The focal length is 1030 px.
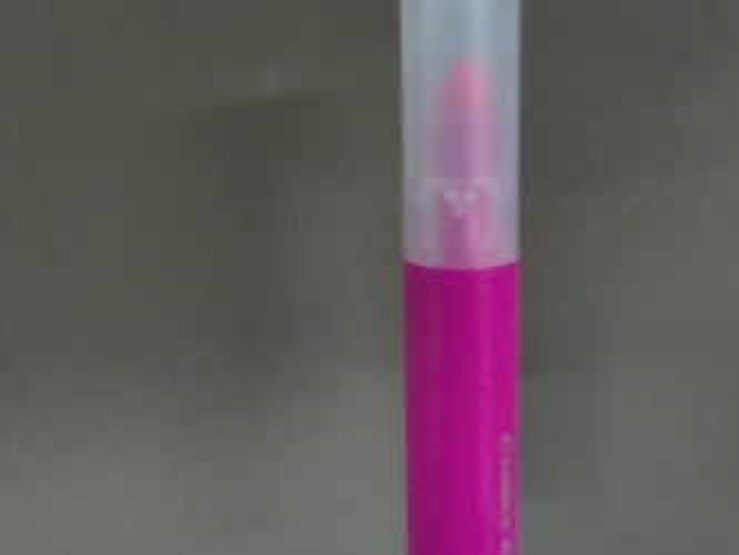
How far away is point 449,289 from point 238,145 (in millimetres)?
59

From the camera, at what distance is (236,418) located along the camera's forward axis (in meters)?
0.190

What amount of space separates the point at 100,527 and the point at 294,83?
3.63 inches

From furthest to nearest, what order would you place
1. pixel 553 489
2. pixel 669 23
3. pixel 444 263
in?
pixel 553 489 → pixel 669 23 → pixel 444 263

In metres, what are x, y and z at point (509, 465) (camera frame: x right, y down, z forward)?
(0.019, 0.026, 0.142)

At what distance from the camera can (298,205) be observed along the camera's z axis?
18.0 cm

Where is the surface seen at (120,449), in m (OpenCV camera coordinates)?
(-0.046, 0.032, 0.193)

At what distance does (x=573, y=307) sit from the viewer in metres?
0.181

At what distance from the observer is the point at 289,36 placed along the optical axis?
173 mm

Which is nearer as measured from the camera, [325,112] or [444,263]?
[444,263]

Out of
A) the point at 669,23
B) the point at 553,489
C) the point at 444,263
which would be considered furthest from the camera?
the point at 553,489

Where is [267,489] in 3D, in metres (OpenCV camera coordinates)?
(-0.019, 0.040, 0.193)

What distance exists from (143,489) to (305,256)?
0.055 metres

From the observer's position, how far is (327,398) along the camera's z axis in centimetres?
18.8

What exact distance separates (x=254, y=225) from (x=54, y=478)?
0.207 ft

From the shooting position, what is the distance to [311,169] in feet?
0.585

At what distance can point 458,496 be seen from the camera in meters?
0.139

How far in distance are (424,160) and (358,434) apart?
0.069m

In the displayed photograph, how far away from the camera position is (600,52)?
17.1 centimetres

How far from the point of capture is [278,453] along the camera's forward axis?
0.191m

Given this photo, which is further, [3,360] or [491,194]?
[3,360]

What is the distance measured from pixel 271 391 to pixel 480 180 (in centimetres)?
7.1
